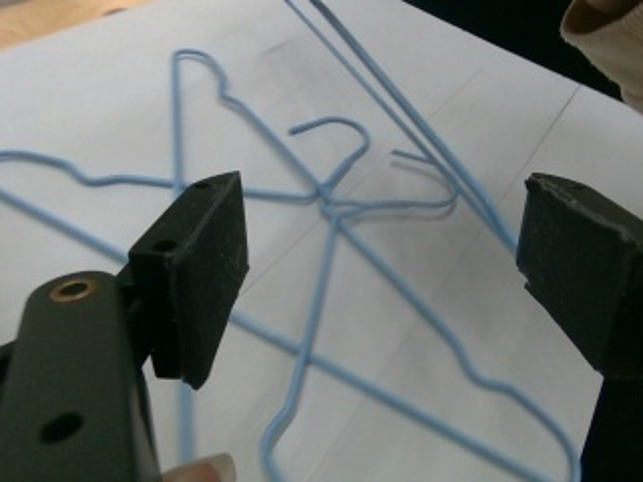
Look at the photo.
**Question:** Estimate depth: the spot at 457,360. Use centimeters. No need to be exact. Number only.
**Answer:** 24

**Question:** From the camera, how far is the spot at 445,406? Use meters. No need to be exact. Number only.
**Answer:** 0.23

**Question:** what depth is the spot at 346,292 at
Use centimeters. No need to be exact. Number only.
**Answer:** 27

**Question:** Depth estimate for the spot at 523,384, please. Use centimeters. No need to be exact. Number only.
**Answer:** 24

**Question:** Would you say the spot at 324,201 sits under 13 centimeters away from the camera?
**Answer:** no

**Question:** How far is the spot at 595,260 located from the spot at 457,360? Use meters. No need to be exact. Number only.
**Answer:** 0.18

